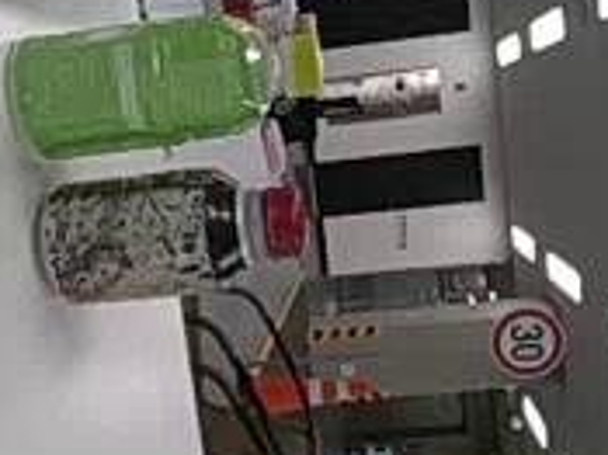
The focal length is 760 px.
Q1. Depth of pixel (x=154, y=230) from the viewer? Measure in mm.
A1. 367mm

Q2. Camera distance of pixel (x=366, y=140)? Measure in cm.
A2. 697.0cm

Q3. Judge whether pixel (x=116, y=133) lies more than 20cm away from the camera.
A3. yes

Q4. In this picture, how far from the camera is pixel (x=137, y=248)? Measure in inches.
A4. 14.5in

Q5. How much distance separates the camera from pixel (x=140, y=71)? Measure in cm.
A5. 36.3cm

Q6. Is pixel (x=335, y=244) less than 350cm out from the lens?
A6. no

